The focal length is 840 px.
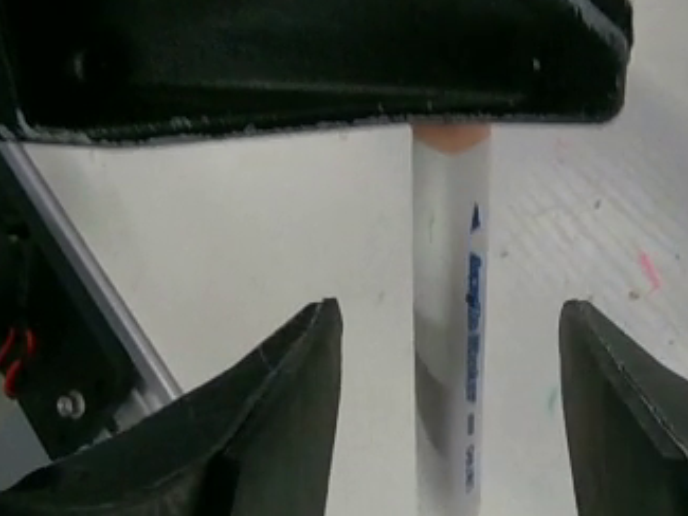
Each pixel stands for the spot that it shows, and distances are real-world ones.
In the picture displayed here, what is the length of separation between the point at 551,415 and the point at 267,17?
219 millimetres

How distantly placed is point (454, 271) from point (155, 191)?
0.954 ft

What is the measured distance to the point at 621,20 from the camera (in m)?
0.110

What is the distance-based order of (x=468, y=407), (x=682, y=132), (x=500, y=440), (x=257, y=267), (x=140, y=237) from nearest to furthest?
(x=468, y=407) → (x=682, y=132) → (x=500, y=440) → (x=257, y=267) → (x=140, y=237)

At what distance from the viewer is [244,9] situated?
11.0cm

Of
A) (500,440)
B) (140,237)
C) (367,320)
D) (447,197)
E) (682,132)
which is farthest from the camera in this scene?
(140,237)

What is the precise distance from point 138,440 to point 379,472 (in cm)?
25.9

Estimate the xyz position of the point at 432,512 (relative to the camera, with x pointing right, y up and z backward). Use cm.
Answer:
(1.7, -4.8, -16.0)

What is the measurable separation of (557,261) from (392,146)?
0.267ft

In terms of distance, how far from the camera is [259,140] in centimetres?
36.8

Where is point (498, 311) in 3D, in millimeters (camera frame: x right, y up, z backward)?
(57, -20, -303)

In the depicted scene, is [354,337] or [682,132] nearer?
[682,132]

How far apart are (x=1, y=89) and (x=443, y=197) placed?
0.064m

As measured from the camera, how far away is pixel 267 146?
0.365 metres

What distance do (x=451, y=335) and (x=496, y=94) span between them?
0.174 ft

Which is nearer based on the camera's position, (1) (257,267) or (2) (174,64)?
(2) (174,64)

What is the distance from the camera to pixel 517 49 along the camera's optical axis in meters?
0.105

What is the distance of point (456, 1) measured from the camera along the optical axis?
0.104 meters

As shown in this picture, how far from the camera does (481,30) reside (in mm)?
105

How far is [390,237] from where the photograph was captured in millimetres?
329

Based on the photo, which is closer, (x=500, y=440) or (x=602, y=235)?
(x=602, y=235)

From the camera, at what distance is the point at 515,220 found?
11.68 inches

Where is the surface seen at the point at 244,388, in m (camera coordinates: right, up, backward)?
(-0.012, -0.015, -0.105)
